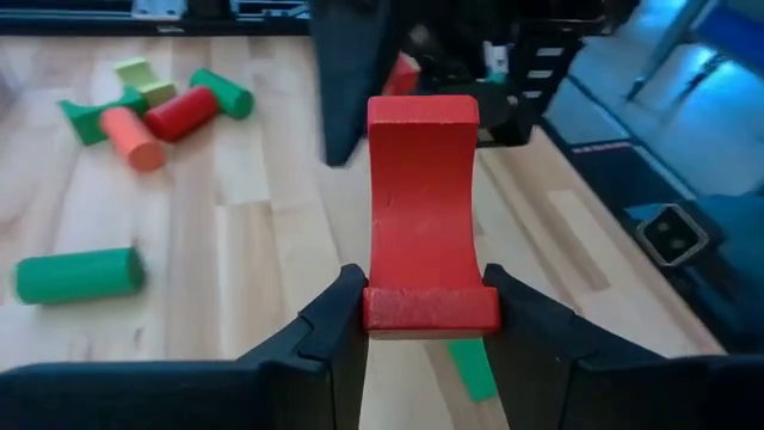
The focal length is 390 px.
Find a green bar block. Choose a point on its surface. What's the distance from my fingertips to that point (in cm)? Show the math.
Where the fingertips would meet: pixel (421, 286), depth ≈ 11.0 cm
Green bar block: pixel (62, 278), depth ≈ 23.5 cm
Forward = object depth - fingertip depth = 23.5 - 11.0 = 12.5 cm
Right of the fingertips ≈ -20.9 cm
Down from the fingertips ≈ 1.8 cm
Total distance = √(forward² + right² + down²) = √(12.5² + (-20.9)² + 1.8²) = 24.4 cm
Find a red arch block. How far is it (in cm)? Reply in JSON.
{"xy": [427, 300], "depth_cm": 8.5}
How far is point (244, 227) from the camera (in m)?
0.310
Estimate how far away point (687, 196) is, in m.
1.707
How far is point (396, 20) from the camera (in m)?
0.137
